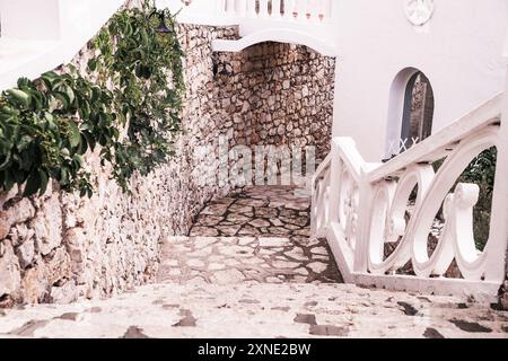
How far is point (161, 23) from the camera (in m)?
5.594
